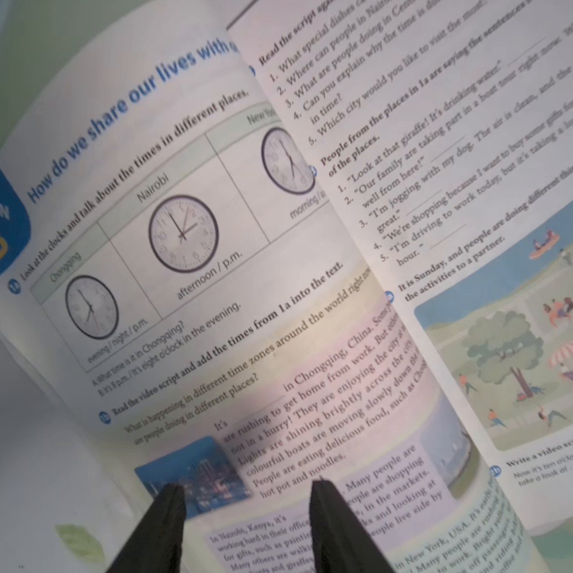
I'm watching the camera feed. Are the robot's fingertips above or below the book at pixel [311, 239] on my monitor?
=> below
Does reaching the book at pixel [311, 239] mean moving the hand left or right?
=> right
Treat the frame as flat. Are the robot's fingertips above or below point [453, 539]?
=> above
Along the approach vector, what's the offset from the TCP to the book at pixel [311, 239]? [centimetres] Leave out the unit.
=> 5.9
